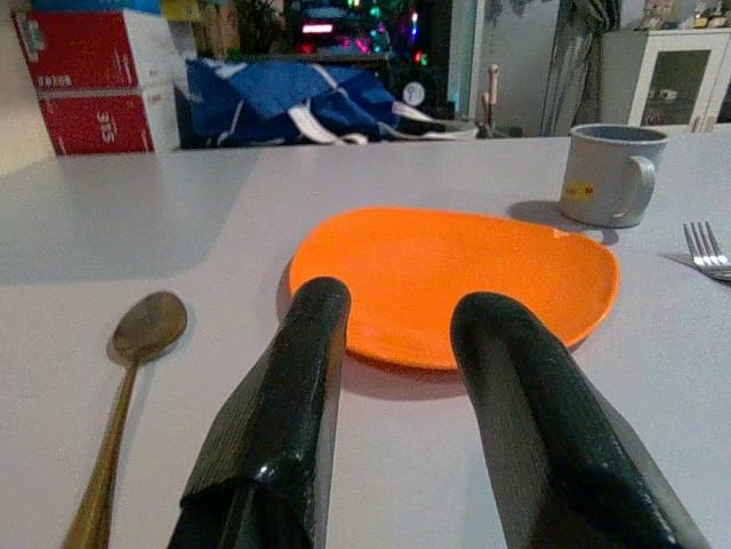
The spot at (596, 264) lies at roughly 12.8 in from the camera.
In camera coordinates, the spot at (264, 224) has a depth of 17.2 in.
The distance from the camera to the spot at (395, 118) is 34.5 in.
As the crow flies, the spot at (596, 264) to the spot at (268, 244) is 10.2 in.
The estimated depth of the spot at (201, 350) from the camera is 10.6 in.
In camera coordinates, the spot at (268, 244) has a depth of 15.7 in.
